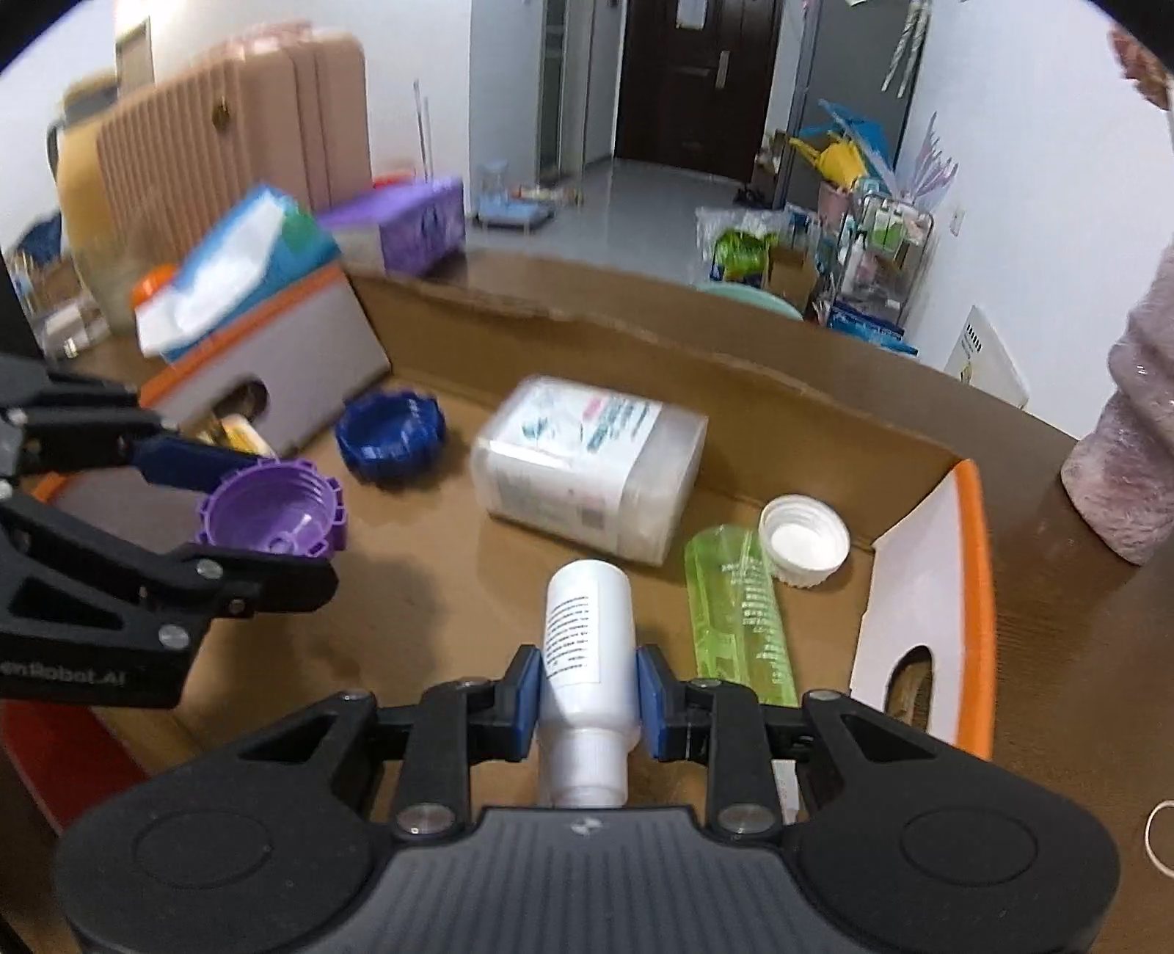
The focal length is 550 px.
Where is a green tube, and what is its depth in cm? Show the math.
Position in the image: (738, 610)
Opposite edges: (691, 628), (780, 610)
Apparent size = sqrt((780 - 691)^2 + (628 - 610)^2) = 91 px
Actual size ≈ 3.2 cm
Depth = focal length * actual size / apparent size = 550 * 3.2 / 91 = 19.3 cm
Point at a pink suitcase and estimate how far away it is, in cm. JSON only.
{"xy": [235, 140], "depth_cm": 27.3}
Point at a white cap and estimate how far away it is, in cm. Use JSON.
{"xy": [804, 540], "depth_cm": 22.1}
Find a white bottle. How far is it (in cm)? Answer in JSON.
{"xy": [588, 646], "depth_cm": 13.3}
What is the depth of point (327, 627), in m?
0.194
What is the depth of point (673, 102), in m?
3.285
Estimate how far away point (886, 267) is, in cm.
144.8
